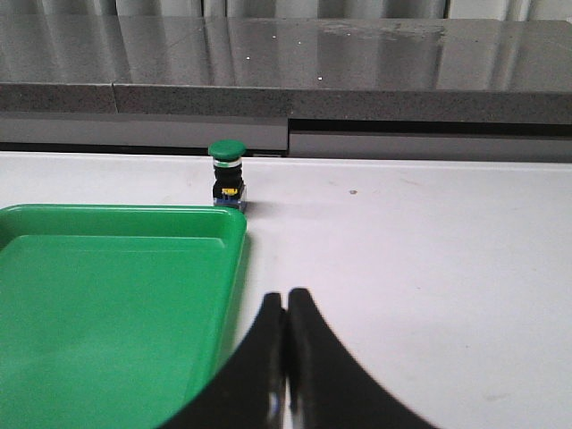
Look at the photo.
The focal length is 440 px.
Prompt: Would a gripper nudging the green tray at (116, 292) straight to the image's closest side edge push it right or left?
Response: left

Prompt: Would turning the camera right reduce the error in centring the green tray at (116, 292)?
Response: no

